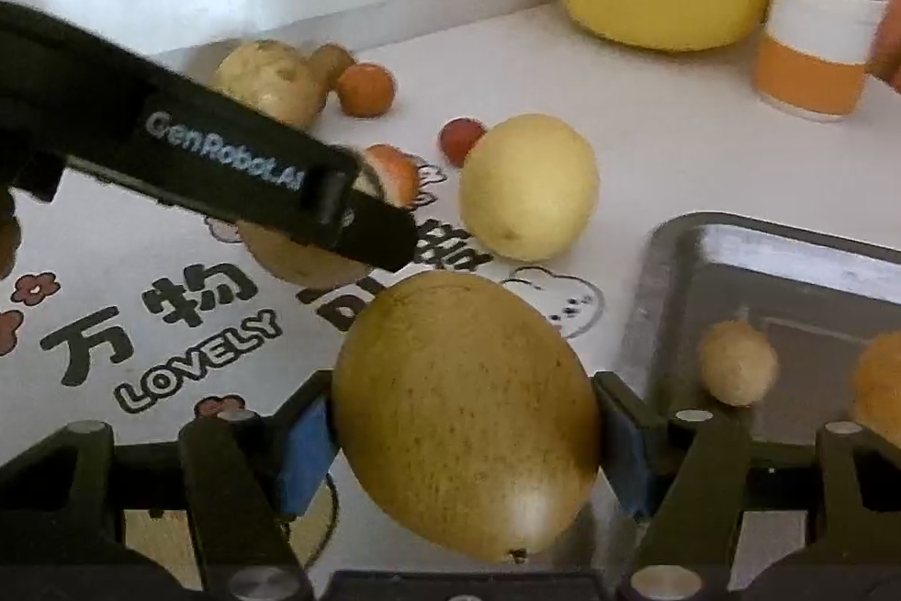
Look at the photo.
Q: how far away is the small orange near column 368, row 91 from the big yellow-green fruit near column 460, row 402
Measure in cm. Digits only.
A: 28.3
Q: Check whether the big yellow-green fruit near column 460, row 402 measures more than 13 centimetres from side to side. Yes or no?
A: No.
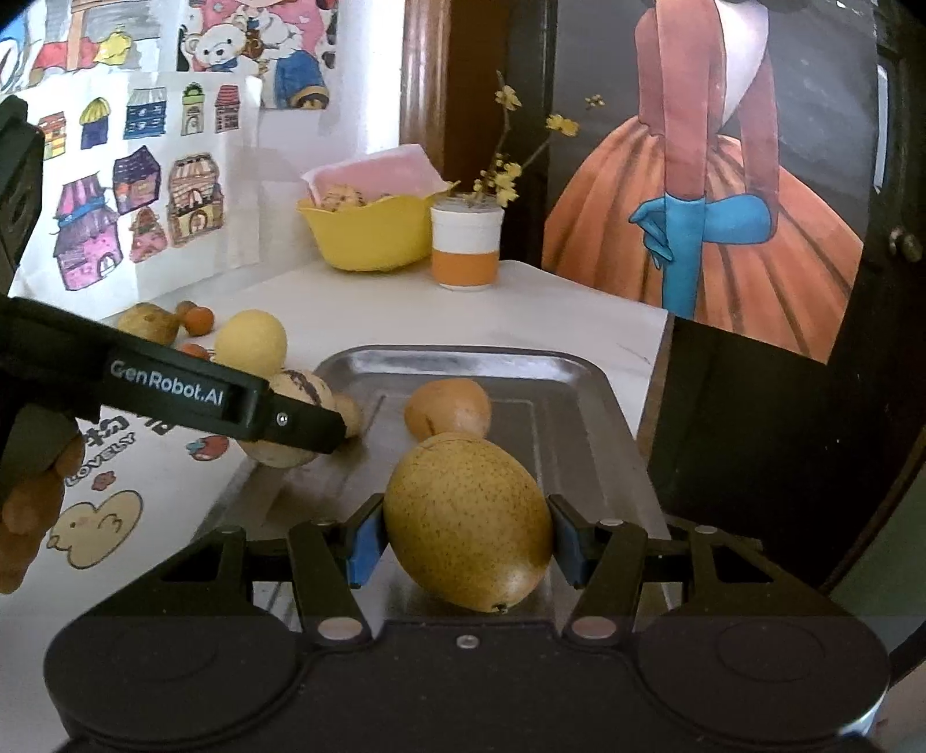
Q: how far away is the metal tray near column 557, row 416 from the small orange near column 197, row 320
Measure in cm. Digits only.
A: 35.3
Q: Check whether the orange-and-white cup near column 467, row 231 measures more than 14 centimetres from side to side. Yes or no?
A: No.
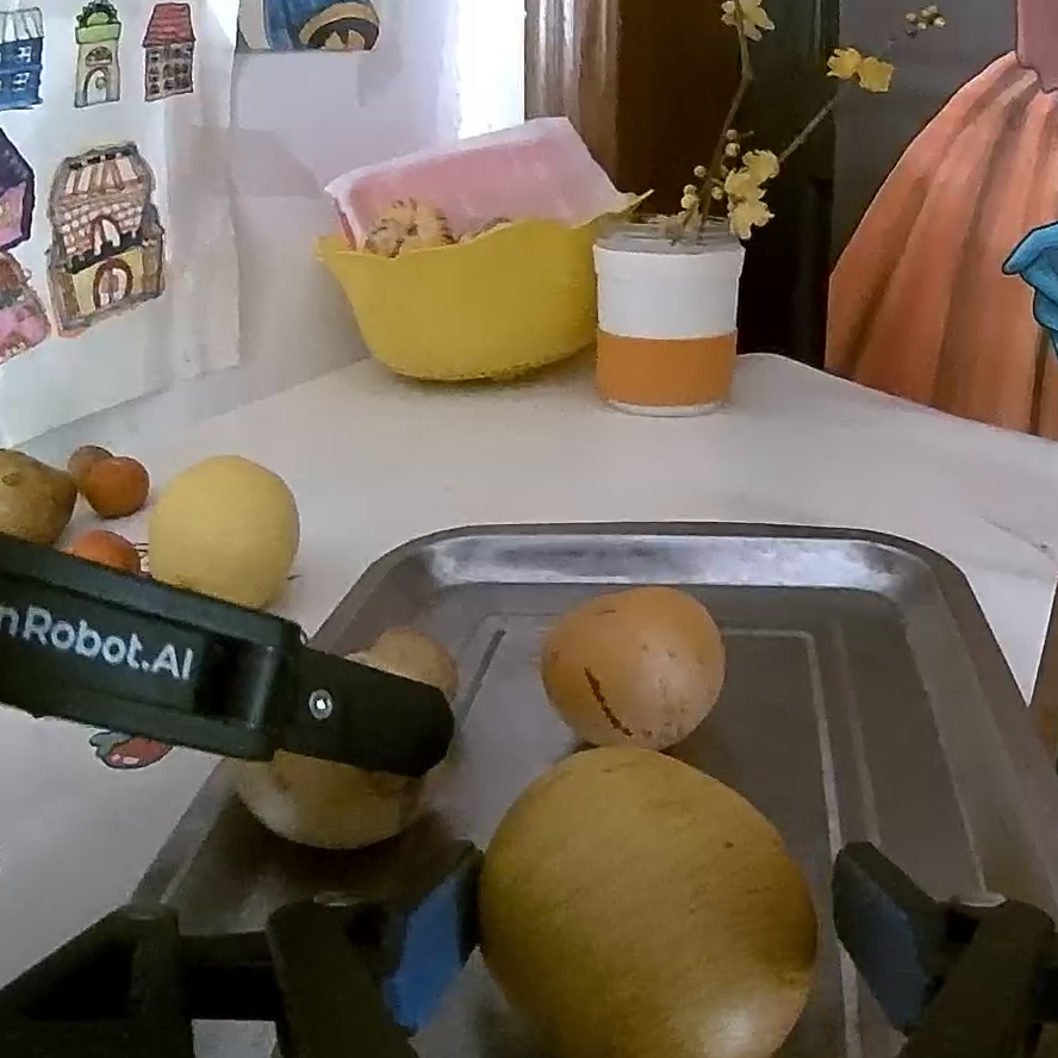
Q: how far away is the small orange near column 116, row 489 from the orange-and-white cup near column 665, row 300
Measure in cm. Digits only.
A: 29.9
